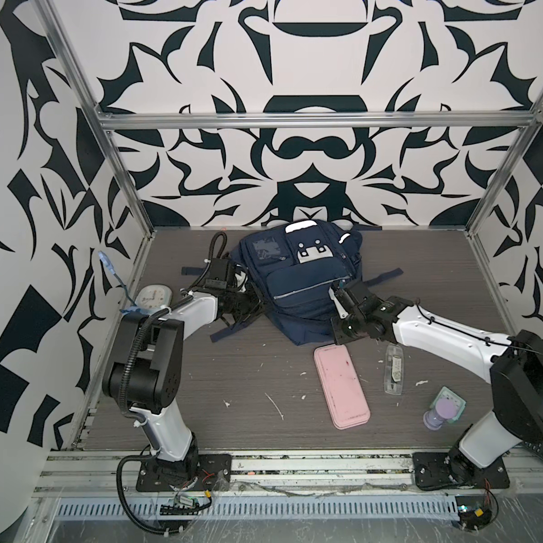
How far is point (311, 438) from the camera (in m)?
0.807
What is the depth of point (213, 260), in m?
0.790
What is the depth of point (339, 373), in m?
0.875
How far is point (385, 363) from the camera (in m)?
0.917
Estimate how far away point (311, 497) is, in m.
0.728
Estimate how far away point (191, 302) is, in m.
0.633
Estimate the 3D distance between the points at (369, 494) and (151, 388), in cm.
54.1
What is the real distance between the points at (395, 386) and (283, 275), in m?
0.434
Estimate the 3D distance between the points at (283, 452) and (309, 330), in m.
0.293
